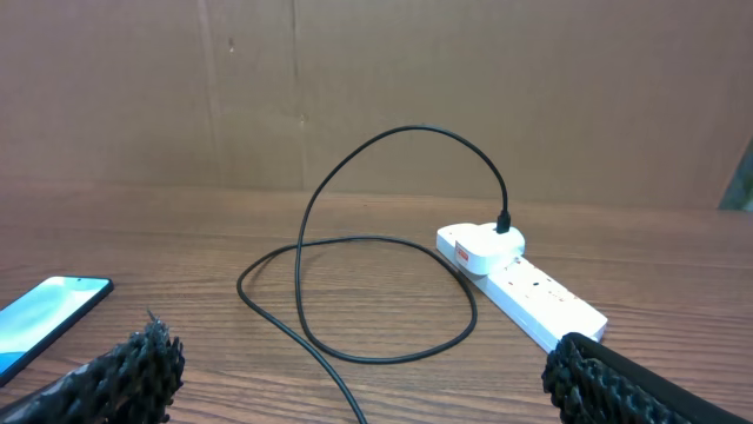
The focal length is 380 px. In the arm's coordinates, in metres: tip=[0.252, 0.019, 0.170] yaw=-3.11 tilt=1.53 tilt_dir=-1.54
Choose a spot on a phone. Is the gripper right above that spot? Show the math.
Phone: at (53, 305)
Going straight down, the gripper lands: below the image
Gap right in the image: about -0.310 m
Gap up in the image: about 0.213 m
Image right, in the arm's axes = (cos(yaw), sin(yaw)) = (cos(-3.11), sin(-3.11)) = (-1.000, -0.032)
Image up, in the arm's axes = (-sin(yaw), cos(yaw)) = (0.032, -1.000)
Move = gap right * image right + gap up * image up = -0.310 * (-1.000, -0.032) + 0.213 * (0.032, -1.000) = (0.317, -0.203) m
Target = tip + move = (0.252, 0.019) + (0.317, -0.203) = (0.569, -0.184) m
Length of the move = sqrt(0.317^2 + (-0.203)^2) = 0.376 m
Lined up (within 0.02 m)? 0.376 >= 0.02, so no
